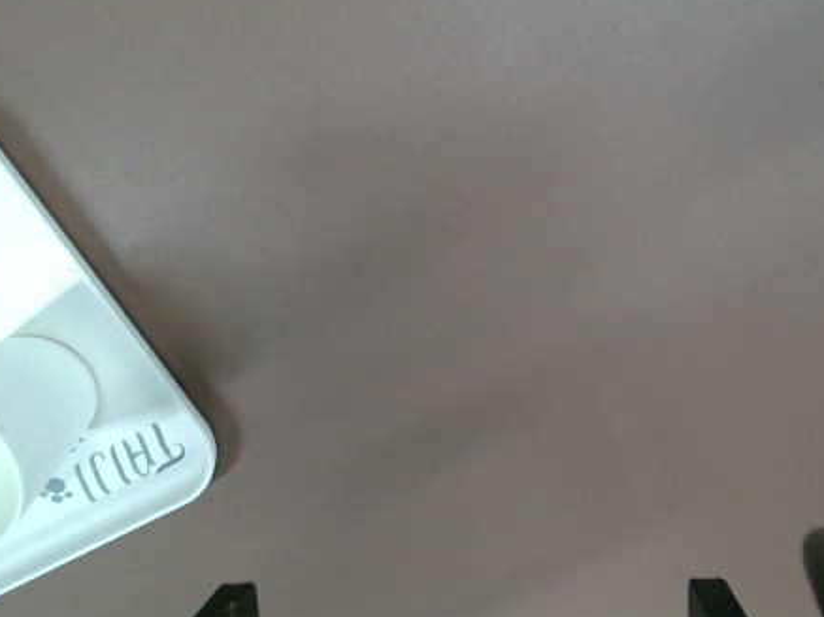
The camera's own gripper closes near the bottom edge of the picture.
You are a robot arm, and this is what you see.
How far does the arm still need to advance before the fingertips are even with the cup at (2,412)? ~12.8 cm.
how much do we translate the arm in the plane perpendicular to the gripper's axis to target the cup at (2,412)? Left: 19.5 cm, up: 1.1 cm.
